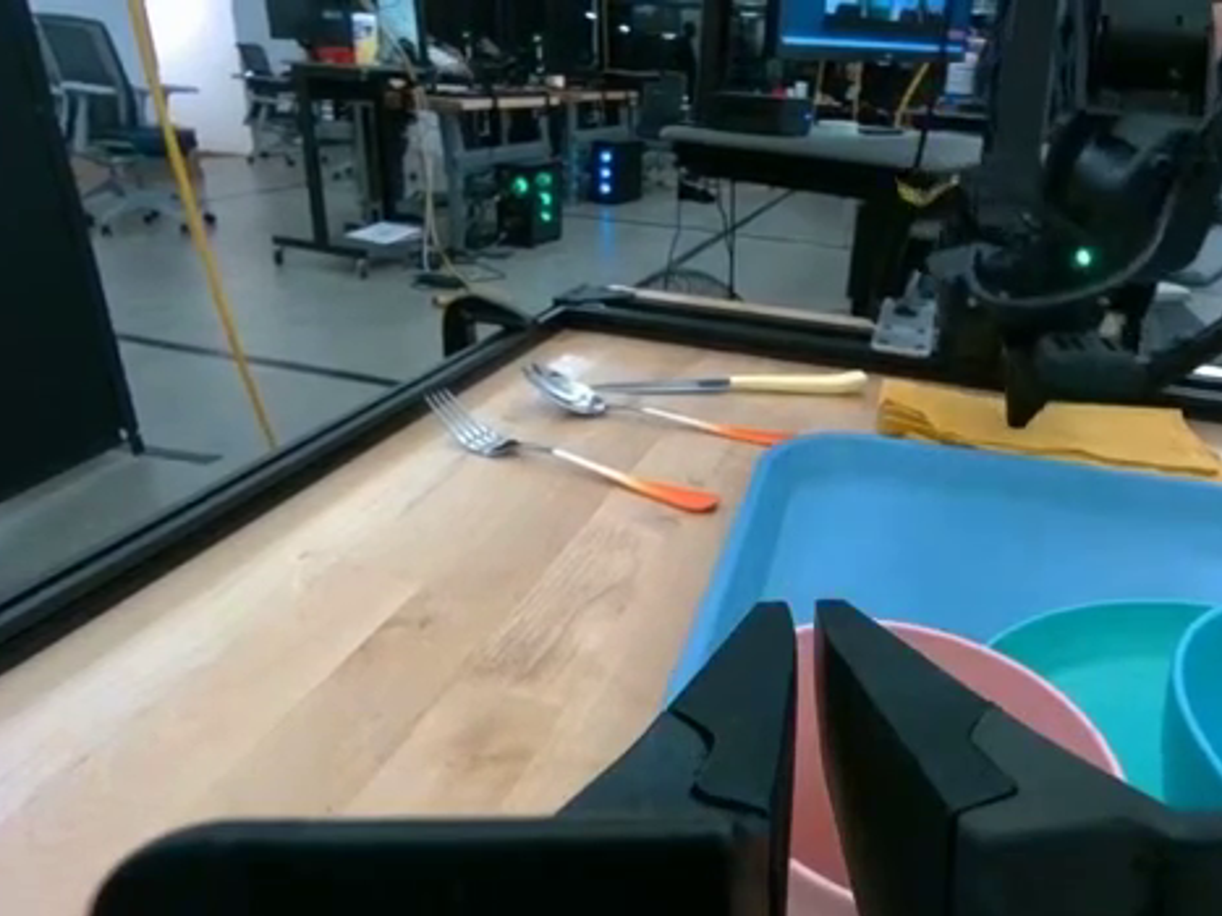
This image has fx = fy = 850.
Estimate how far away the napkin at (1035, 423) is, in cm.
61.3
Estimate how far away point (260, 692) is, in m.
0.33
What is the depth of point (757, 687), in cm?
7.9
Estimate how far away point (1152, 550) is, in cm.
47.5
